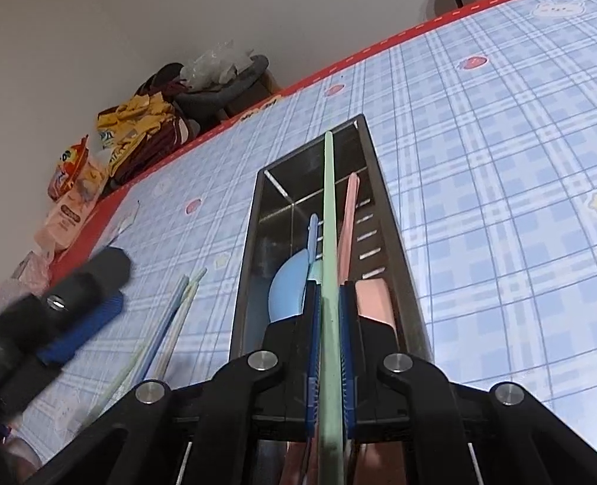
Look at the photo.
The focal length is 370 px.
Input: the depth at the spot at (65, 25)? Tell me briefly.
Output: Roughly 915 mm from the viewpoint.
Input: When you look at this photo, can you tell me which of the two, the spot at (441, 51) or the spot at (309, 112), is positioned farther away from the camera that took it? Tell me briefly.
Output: I think the spot at (309, 112).
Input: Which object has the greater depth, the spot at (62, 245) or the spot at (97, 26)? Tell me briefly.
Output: The spot at (97, 26) is deeper.
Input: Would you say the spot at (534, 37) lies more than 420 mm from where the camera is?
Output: no
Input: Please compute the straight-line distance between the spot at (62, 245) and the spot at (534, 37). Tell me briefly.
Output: Just about 953 mm.
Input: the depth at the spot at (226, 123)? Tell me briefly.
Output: The camera is 590 mm from the spot at (226, 123).
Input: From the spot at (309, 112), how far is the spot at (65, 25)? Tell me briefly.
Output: Just about 1144 mm.
